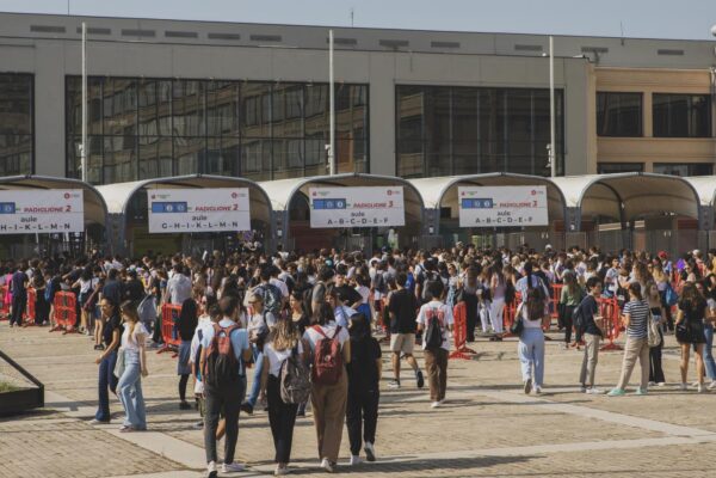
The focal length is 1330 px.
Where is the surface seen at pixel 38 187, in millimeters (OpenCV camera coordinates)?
(-10317, -1678, 43062)

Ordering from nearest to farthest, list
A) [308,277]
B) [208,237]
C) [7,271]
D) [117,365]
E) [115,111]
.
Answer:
[117,365] → [308,277] → [7,271] → [208,237] → [115,111]

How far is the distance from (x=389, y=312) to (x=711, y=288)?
753 centimetres

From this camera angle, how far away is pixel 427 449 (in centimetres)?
1378

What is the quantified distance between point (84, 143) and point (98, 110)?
4.07 metres

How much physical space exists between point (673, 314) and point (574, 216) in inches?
616

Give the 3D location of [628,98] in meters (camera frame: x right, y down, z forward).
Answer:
(13.90, -7.21, 68.50)

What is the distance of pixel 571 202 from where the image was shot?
45.2 meters

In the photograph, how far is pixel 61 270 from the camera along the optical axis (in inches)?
1313

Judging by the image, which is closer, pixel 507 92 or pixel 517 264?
pixel 517 264

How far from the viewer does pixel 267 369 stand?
12320 mm

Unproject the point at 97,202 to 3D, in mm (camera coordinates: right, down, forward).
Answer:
(-8464, -1181, 43250)

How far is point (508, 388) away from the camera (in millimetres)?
19266

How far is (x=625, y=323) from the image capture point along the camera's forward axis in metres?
18.3

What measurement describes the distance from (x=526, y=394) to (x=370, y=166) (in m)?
44.1

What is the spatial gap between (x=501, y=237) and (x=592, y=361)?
27594mm

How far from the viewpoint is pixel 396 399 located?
59.5 feet

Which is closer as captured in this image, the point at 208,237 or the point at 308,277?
the point at 308,277

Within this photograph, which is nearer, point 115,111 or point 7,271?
point 7,271

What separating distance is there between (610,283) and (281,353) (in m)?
18.0

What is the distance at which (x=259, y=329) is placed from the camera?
15977mm

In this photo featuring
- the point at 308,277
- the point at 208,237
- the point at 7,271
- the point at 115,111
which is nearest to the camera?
the point at 308,277

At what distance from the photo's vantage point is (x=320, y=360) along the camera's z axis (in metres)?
12.1
